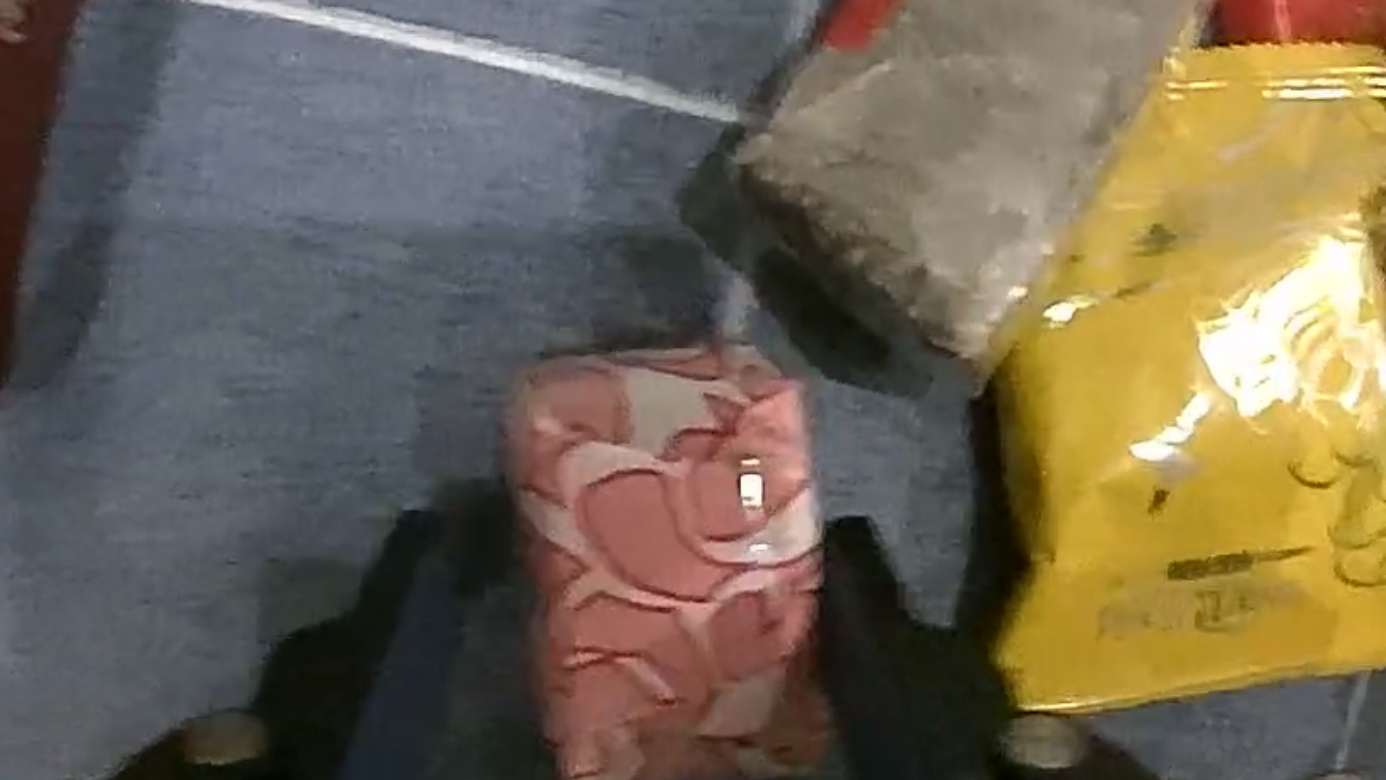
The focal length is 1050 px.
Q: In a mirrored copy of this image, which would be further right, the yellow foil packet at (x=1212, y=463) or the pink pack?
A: The pink pack.
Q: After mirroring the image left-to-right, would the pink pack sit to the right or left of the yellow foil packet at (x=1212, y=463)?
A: Right.
